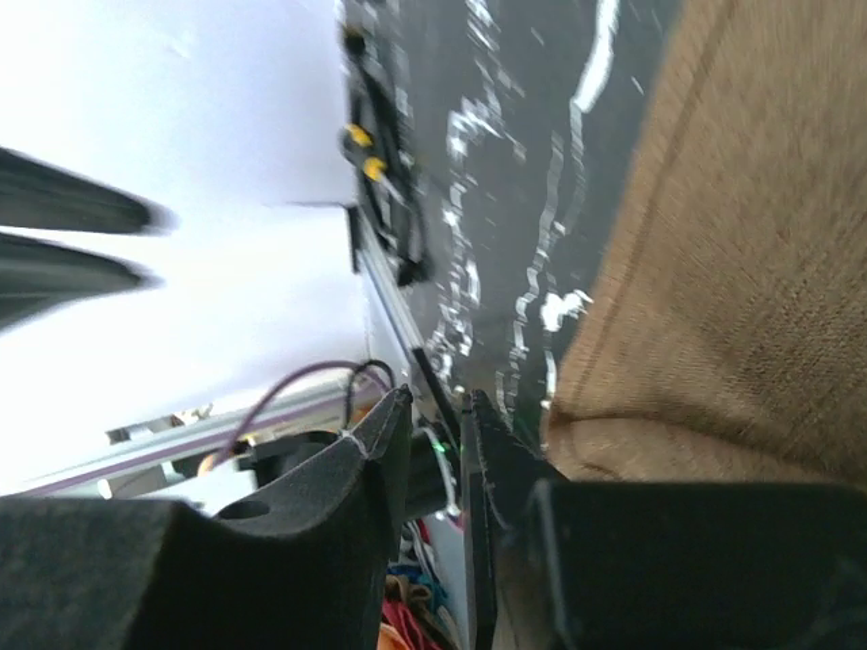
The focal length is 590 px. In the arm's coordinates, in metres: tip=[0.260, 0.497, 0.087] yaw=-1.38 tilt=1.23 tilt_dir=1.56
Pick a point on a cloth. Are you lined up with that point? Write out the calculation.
Cloth: at (802, 348)
Going straight down, the gripper lands at: (654, 340)
Error right in the image ≈ 0.040 m
Error up in the image ≈ 0.029 m
Image right, in the arm's axes = (cos(yaw), sin(yaw)) = (cos(-1.38), sin(-1.38)) = (0.190, -0.982)
Image up, in the arm's axes = (-sin(yaw), cos(yaw)) = (0.982, 0.190)
Move = error right * image right + error up * image up = 0.040 * (0.190, -0.982) + 0.029 * (0.982, 0.190) = (0.036, -0.034) m
New position = tip + move = (0.260, 0.497) + (0.036, -0.034) = (0.296, 0.463) m
Length of the move = sqrt(0.036^2 + (-0.034)^2) = 0.050 m
Lined up (within 0.02 m)? 0.050 >= 0.02, so no
